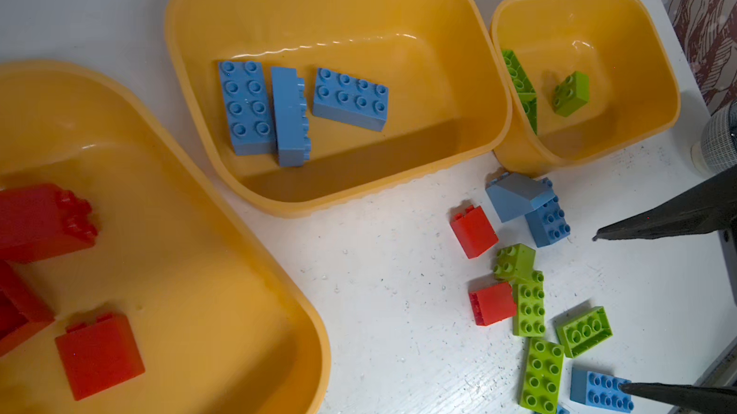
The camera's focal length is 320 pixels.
What's the grasp width for the small red lego at x=471, y=227?
[A] 1.8 centimeters
[B] 3.6 centimeters
[B]
I'm trying to tell which is farther from the camera, the small red lego at x=471, y=227 or the small green brick at x=571, y=92.
[A] the small green brick
[B] the small red lego
[A]
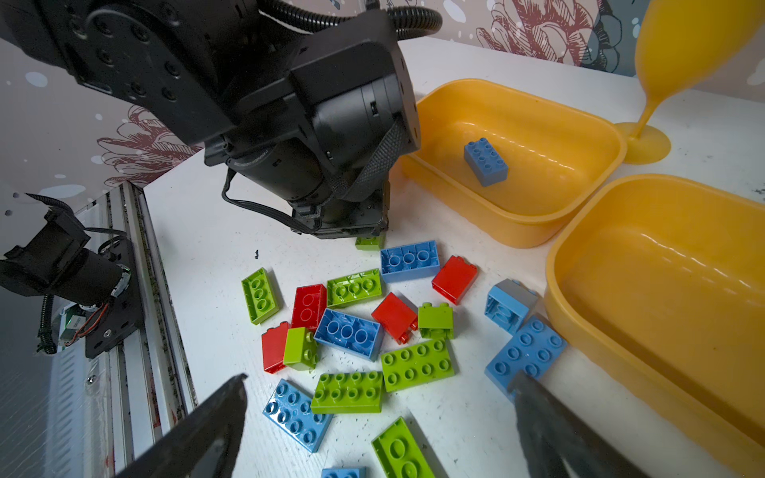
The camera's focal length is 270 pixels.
I'm trying to tell which is farther from the camera, the small red lego at x=275, y=337 or the small green brick at x=346, y=392.
[A] the small green brick
[B] the small red lego
[B]
